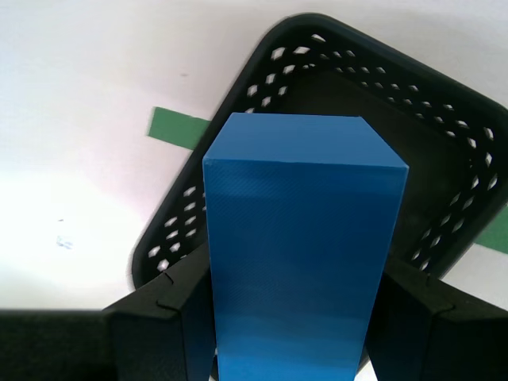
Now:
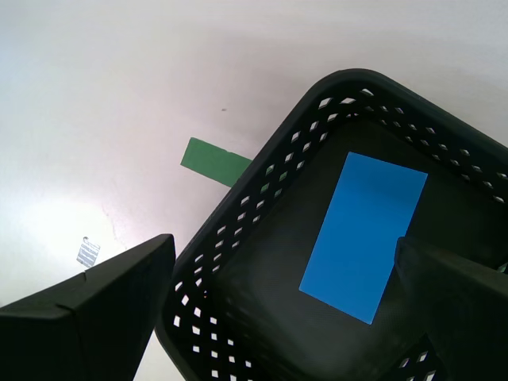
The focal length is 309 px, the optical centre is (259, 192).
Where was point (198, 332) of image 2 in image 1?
hidden
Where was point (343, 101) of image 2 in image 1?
[297, 51]
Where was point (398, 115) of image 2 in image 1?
[351, 59]
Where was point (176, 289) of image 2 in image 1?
[153, 254]
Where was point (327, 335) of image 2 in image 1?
hidden
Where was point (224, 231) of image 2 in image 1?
[193, 192]
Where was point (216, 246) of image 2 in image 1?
[188, 209]
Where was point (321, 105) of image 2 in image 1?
[275, 56]
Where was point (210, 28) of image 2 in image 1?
out of view
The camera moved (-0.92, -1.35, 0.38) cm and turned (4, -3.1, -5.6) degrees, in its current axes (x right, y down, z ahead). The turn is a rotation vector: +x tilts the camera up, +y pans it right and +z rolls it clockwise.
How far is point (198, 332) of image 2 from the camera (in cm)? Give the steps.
Match in image 1: hidden, so can't triangulate
Estimated depth: about 19.8 cm
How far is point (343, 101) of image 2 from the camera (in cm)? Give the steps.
Match in image 1: (297, 51)
Lens distortion: small
Without the rotation = (297, 51) rotated by (-4, 3.1, 5.6) degrees = (325, 80)
Parallax in y = 80 - 101 = -21 px
Pixels from centre = 80 - 192 = -112 px
Depth = (focal length * move down - pixels from centre * move ahead) / parallax = (309 * (-1.35) - (-112) * 0.38) / (-21) = (-417.15 - (-42.56)) / (-21) = -374.59 / (-21) = 17.8 cm
